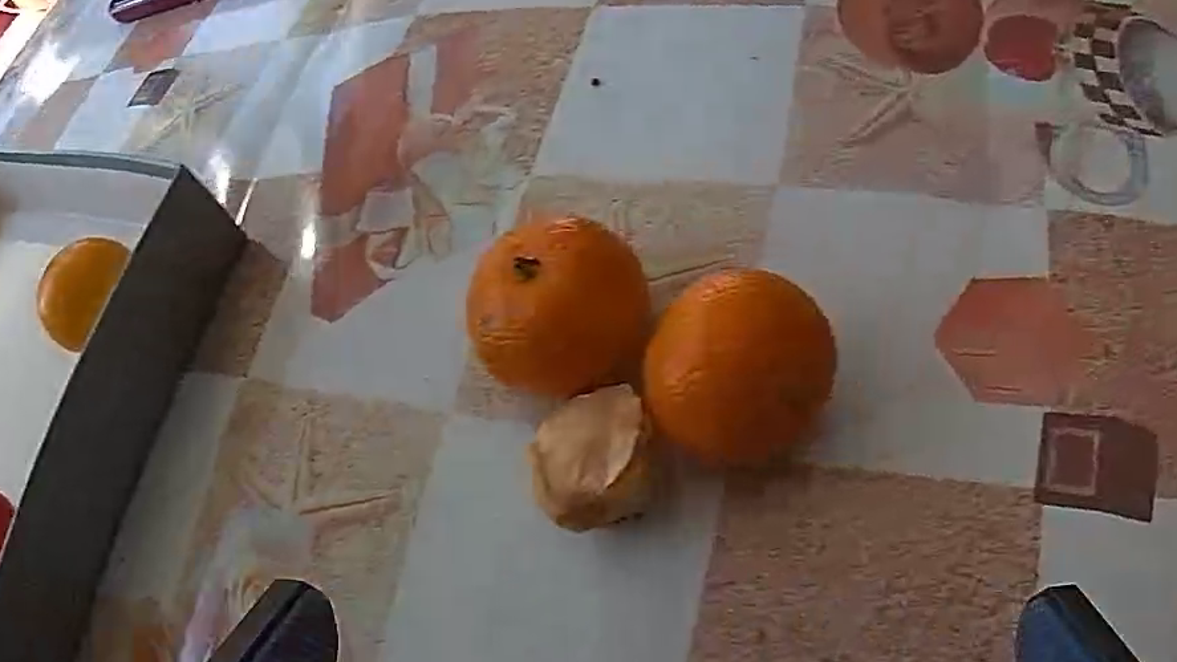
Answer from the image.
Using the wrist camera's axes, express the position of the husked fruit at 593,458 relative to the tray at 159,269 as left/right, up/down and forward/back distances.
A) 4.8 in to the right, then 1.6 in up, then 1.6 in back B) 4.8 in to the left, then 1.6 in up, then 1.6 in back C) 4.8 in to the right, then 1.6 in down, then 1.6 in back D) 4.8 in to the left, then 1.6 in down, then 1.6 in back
C
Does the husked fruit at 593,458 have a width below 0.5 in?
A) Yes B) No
B
